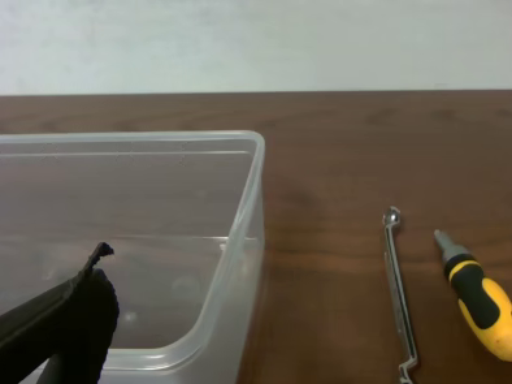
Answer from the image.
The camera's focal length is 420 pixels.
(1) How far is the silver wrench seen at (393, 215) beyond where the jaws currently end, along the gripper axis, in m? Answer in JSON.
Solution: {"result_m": 0.242}
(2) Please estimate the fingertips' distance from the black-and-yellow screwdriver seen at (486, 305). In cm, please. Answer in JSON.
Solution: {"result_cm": 19.9}
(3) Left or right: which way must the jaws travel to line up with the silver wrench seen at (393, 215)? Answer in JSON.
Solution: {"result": "right"}
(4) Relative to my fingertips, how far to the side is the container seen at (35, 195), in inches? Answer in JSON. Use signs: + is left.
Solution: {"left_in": 9.1}
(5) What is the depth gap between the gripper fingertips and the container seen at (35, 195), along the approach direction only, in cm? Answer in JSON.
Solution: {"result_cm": 22.7}
